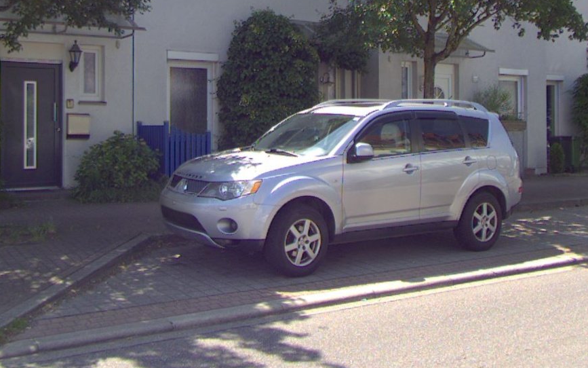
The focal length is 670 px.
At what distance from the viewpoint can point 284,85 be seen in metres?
11.8

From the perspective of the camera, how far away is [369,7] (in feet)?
31.4

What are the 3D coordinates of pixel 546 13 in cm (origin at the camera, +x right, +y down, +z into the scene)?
(396, -259, 1071)

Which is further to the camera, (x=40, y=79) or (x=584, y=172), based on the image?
(x=584, y=172)

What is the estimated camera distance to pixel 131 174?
10.5m

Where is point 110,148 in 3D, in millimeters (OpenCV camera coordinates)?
(-2913, -532, 10384)

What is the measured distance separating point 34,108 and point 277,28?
444cm

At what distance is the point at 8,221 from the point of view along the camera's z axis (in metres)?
7.80

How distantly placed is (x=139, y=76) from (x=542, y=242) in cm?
706

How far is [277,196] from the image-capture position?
6403 mm

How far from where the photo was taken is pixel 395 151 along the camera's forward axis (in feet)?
24.3

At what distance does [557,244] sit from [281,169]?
12.7ft

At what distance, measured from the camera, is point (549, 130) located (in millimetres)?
19020

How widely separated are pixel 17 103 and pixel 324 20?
17.6ft

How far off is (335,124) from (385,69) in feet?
19.7

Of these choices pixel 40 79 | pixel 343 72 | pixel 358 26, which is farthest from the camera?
pixel 343 72

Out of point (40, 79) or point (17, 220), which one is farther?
point (40, 79)

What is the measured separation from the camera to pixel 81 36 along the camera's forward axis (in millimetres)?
11019

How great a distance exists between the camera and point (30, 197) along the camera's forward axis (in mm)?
9890

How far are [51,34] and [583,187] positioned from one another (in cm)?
998

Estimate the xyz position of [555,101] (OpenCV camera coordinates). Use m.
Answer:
(7.12, -2.21, 18.95)

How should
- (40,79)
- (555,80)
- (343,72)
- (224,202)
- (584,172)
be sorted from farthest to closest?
(555,80) → (584,172) → (343,72) → (40,79) → (224,202)

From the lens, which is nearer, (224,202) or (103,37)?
(224,202)
